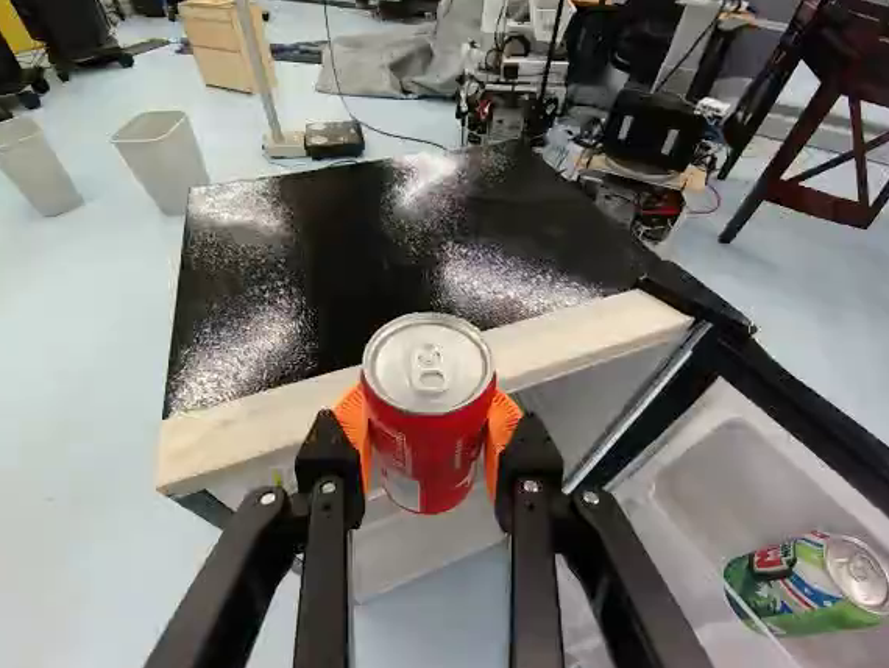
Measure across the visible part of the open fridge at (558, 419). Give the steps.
Real span ≈ 50.6 cm
Edges: (164, 419), (849, 419)
Span in the image = 849 - 164 = 685 px
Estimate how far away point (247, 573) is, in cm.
10.0
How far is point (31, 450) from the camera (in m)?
1.039
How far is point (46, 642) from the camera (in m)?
0.751
